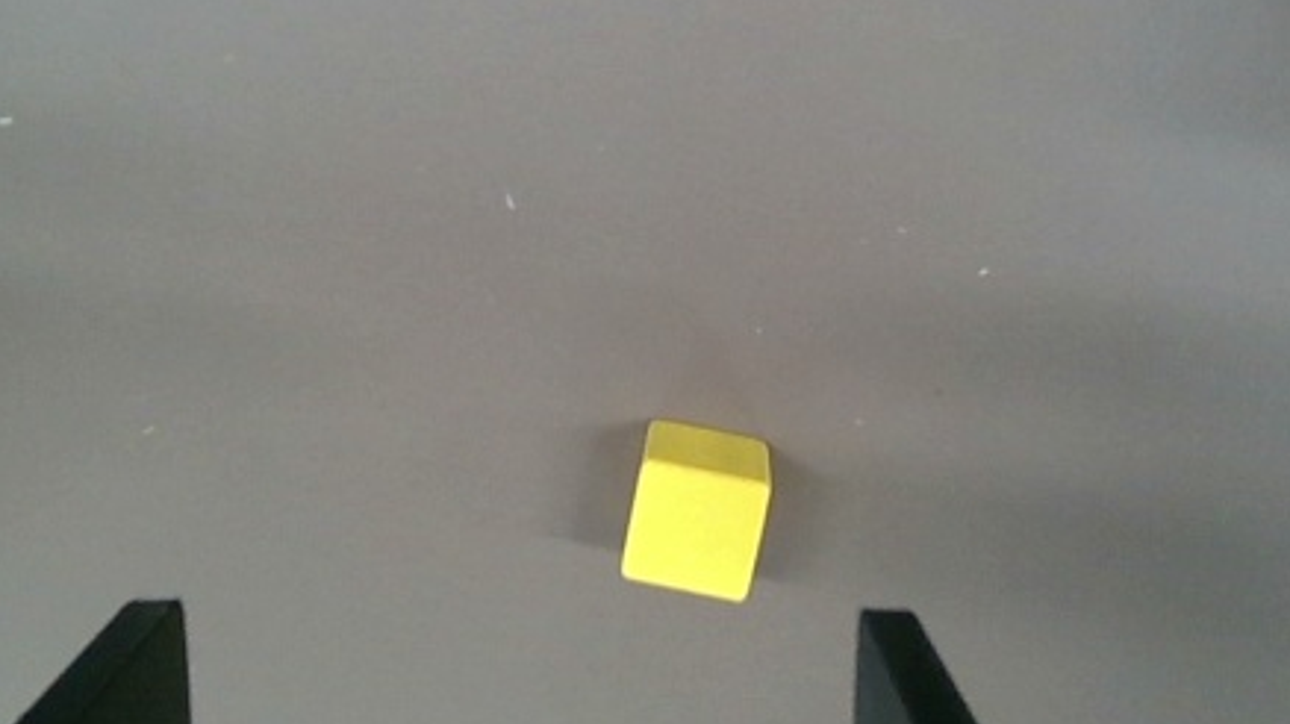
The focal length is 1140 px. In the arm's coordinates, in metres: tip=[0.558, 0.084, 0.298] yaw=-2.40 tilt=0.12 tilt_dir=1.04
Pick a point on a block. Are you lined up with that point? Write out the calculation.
Block: pixel (702, 495)
Going straight down, the gripper lands at: (662, 255)
Offset right in the image: about 0.018 m
Offset up in the image: about -0.086 m
Image right, in the arm's axes = (cos(yaw), sin(yaw)) = (cos(-2.40), sin(-2.40)) = (-0.737, -0.675)
Image up, in the arm's axes = (-sin(yaw), cos(yaw)) = (0.675, -0.737)
Move = offset right * image right + offset up * image up = 0.018 * (-0.737, -0.675) + (-0.086) * (0.675, -0.737) = (-0.071, 0.051) m
New position = tip + move = (0.558, 0.084) + (-0.071, 0.051) = (0.487, 0.135) m
Distance to move = sqrt((-0.071)^2 + 0.051^2) = 0.087 m
Lined up (within 0.02 m)? 0.087 >= 0.02, so no
